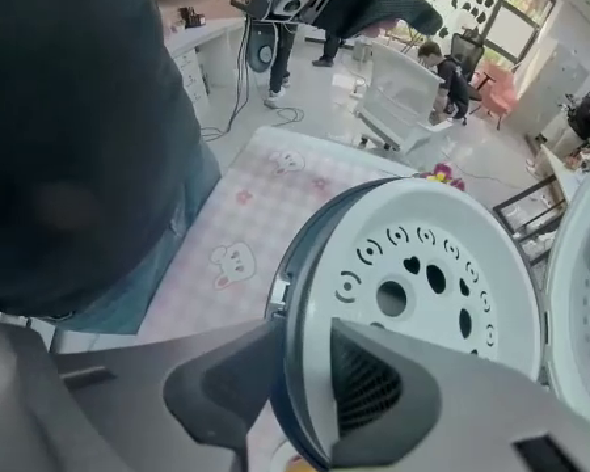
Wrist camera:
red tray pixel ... no red tray visible
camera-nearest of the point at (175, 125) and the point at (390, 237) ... point at (390, 237)
